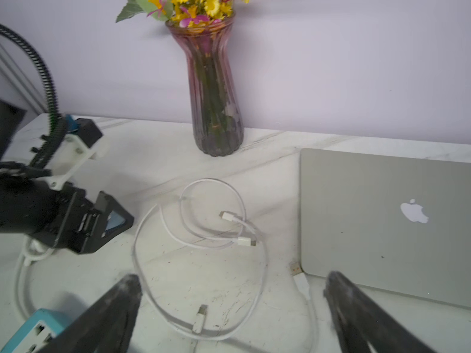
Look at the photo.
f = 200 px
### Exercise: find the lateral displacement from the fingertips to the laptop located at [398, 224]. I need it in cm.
23.6 to the right

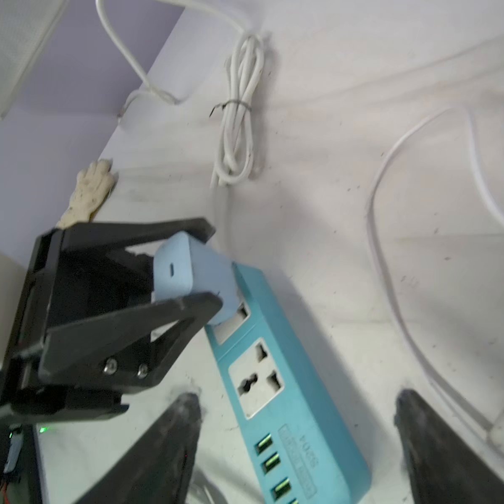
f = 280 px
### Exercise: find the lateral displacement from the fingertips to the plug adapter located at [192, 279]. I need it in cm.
5.8 to the left

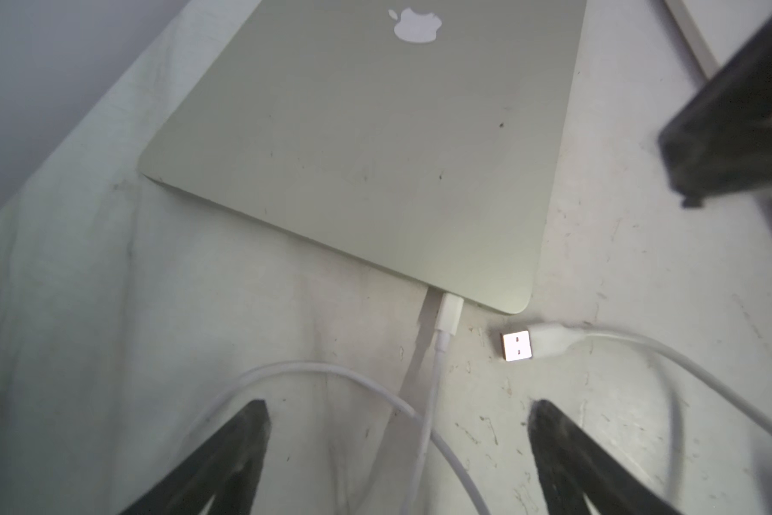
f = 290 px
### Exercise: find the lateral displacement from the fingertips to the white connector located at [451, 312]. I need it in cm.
2.2 to the right

